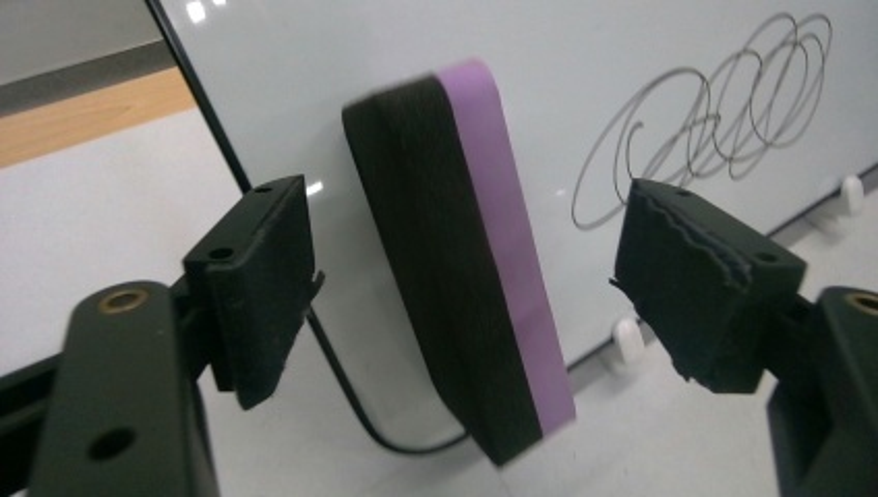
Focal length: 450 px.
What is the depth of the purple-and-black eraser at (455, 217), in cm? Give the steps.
Physical size ≈ 10.5 cm
Opposite edges: (411, 82), (531, 443)
Apparent size = √((531 - 411)² + (443 - 82)²) = 380 px
Depth = focal length · physical size / apparent size = 450 · 10.5 / 380 = 12.4 cm
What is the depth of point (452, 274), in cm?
11.6
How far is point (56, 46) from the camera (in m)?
0.534
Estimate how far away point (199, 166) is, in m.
0.299
